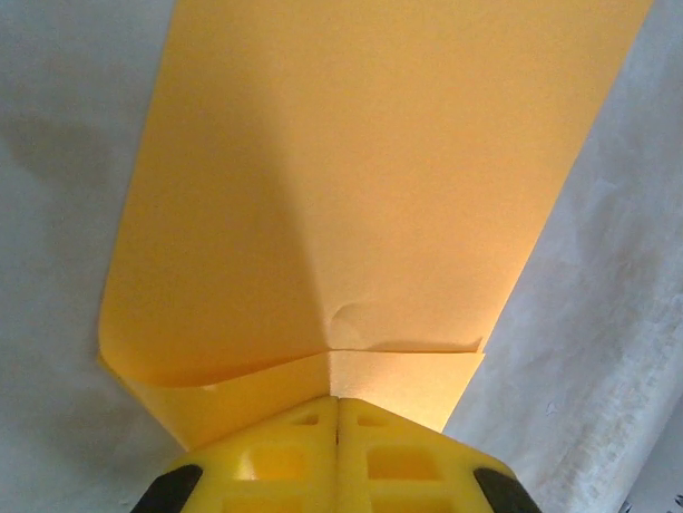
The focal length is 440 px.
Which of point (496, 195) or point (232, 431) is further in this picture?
point (496, 195)

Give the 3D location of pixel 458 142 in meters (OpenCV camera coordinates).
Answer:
(0.024, -0.023, 0.090)

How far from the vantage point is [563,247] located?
14.0cm

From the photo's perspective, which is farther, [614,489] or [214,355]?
[614,489]

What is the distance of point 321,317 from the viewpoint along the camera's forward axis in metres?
0.081

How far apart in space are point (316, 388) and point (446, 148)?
0.179ft

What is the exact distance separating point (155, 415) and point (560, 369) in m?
0.170

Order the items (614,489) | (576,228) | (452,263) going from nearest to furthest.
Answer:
(452,263)
(576,228)
(614,489)

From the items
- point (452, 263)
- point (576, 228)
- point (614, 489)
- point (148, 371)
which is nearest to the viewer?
point (148, 371)

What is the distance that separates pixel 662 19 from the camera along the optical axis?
0.415 ft

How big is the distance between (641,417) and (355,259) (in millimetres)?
412

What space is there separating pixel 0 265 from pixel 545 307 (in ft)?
0.486

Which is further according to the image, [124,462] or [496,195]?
[496,195]

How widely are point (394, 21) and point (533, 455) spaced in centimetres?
20.5

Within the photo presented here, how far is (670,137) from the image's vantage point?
0.547ft

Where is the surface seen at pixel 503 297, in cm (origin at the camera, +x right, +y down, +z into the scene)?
(4.6, 1.2, 12.6)

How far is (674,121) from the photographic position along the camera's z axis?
16.3 cm

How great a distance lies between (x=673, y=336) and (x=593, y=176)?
26.7 cm

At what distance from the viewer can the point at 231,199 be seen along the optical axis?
6.1 centimetres

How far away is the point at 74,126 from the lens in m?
0.047

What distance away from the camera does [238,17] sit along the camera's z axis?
5.3 centimetres

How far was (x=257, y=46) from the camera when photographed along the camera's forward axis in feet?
0.185

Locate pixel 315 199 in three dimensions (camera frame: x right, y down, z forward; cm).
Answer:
(-0.4, -0.9, 7.1)
